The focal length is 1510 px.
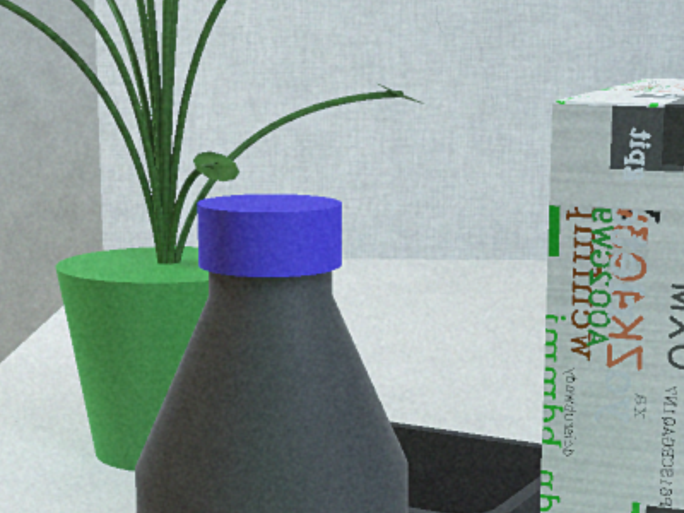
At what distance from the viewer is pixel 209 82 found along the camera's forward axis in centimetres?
135.3

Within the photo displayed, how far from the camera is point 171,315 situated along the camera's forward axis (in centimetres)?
71.7

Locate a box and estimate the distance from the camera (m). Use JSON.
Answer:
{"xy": [664, 412], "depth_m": 0.431}

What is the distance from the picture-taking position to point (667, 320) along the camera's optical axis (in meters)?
0.426

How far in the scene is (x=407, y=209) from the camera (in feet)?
4.481

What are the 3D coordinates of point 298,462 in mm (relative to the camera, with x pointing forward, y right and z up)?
(298, -9, -41)

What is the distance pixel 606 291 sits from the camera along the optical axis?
43.2cm

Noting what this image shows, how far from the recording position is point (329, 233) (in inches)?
12.09

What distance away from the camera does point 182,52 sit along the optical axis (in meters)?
1.350

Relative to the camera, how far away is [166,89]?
2.446 feet
